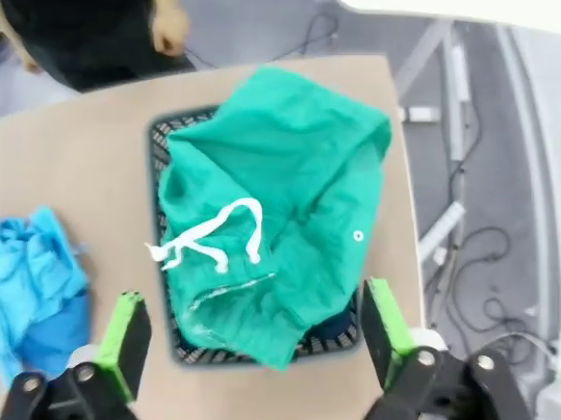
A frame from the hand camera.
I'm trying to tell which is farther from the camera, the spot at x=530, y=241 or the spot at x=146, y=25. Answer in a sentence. Of the spot at x=530, y=241 and the spot at x=146, y=25, the one farther from the camera is the spot at x=530, y=241.
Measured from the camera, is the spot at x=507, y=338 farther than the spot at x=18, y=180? Yes.
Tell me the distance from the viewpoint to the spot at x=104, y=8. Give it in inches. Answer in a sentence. From where the picture was taken, the spot at x=104, y=8 is about 23 inches away.
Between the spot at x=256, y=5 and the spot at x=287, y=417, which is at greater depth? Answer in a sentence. Of the spot at x=256, y=5 and the spot at x=287, y=417, the one with the larger depth is the spot at x=256, y=5.
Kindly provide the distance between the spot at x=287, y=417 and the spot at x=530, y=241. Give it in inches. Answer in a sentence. A straight line from the spot at x=287, y=417 to the spot at x=530, y=241 would be 55 inches long.
